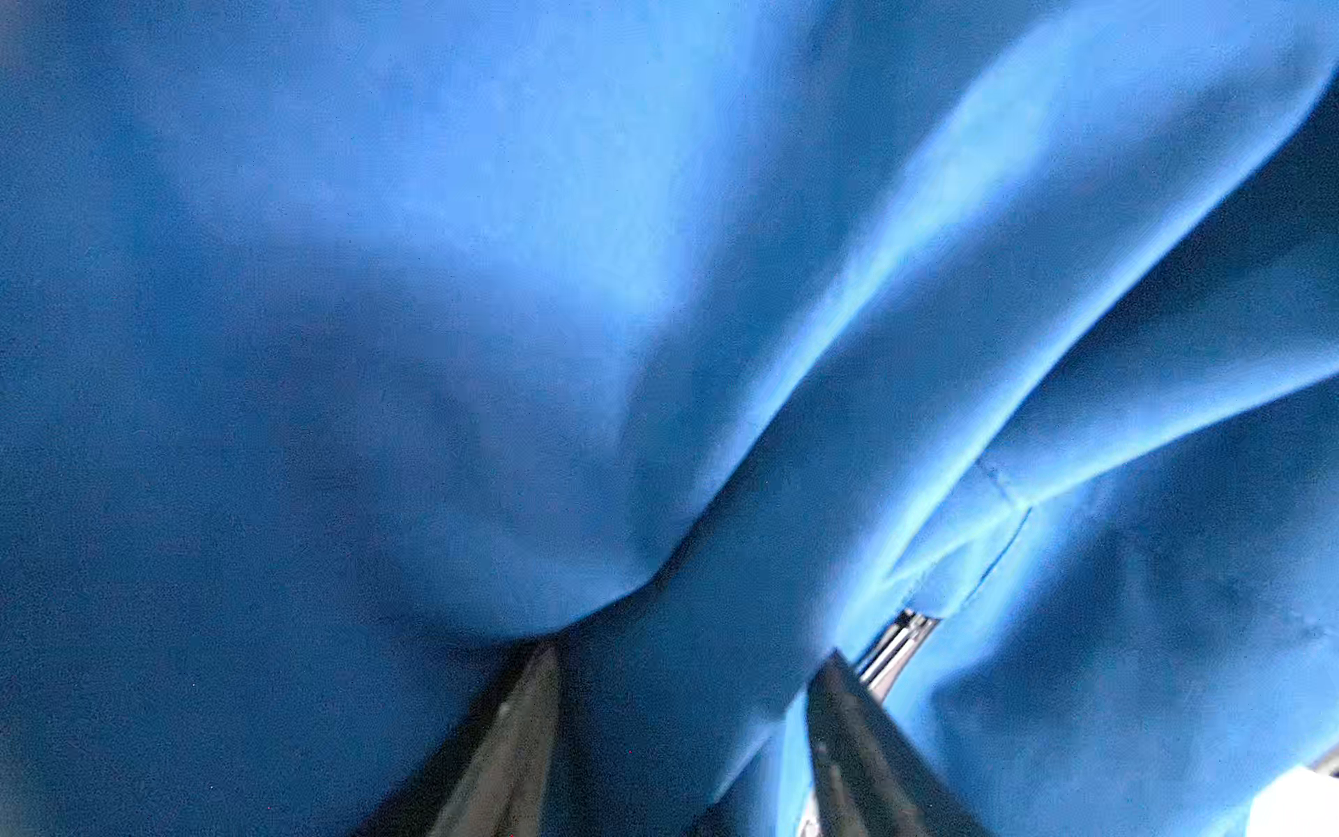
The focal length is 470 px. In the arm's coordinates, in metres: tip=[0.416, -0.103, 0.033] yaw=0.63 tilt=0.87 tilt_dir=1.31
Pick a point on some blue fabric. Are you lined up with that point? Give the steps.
Blue fabric: at (490, 315)
Spot straight below the gripper: (676, 672)
Error right in the picture ~ -0.040 m
Error up in the picture ~ 0.062 m
Picture right, in the arm's axes = (cos(yaw), sin(yaw)) = (cos(0.63), sin(0.63)) = (0.808, 0.589)
Picture up, in the arm's axes = (-sin(yaw), cos(yaw)) = (-0.589, 0.808)
Move = error right * picture right + error up * picture up = -0.040 * (0.808, 0.589) + 0.062 * (-0.589, 0.808) = (-0.069, 0.027) m
Goal = tip + move = (0.416, -0.103) + (-0.069, 0.027) = (0.347, -0.076) m
Length of the move = sqrt((-0.069)**2 + 0.027**2) = 0.074 m
Lined up (within 0.02 m)? 0.074 >= 0.02, so no
